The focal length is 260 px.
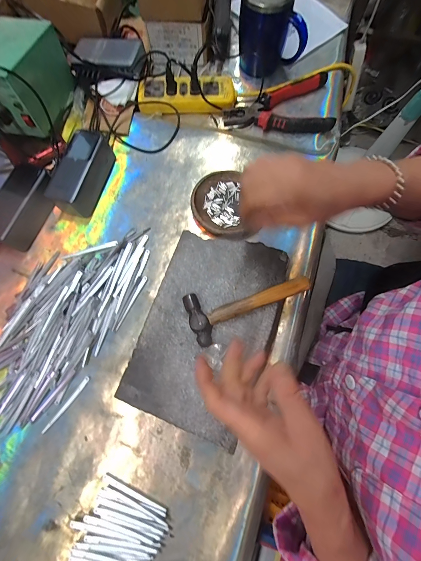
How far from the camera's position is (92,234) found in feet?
1.376

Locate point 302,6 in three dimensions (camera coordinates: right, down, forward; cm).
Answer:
(19.1, -57.0, 53.2)

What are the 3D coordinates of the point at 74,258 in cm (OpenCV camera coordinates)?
(-21.4, -3.4, 40.3)

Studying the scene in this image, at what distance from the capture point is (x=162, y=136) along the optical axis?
1.519 ft

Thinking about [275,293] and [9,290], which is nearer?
[275,293]

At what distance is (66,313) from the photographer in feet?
1.201

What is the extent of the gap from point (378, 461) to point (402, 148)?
1285mm

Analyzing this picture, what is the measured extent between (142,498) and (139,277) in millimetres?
291

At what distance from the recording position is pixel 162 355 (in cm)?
31.6

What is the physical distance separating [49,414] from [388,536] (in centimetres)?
39.1

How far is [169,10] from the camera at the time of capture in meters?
0.432

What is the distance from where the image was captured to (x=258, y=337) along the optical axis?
0.318m

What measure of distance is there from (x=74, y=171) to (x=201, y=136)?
21.9cm

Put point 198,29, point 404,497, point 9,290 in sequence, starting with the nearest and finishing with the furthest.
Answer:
1. point 404,497
2. point 9,290
3. point 198,29

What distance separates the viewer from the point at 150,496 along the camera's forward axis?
32.7 cm

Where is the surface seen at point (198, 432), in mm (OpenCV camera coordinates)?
(-14, 173, 292)

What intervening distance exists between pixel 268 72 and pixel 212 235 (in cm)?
35.7

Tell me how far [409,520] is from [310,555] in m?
0.106

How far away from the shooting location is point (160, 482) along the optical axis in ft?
1.089

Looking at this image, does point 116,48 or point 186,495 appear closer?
point 186,495

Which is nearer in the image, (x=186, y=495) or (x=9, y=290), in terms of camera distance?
(x=186, y=495)

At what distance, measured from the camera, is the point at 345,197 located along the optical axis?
251mm

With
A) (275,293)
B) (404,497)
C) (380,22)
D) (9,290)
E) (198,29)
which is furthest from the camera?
(380,22)
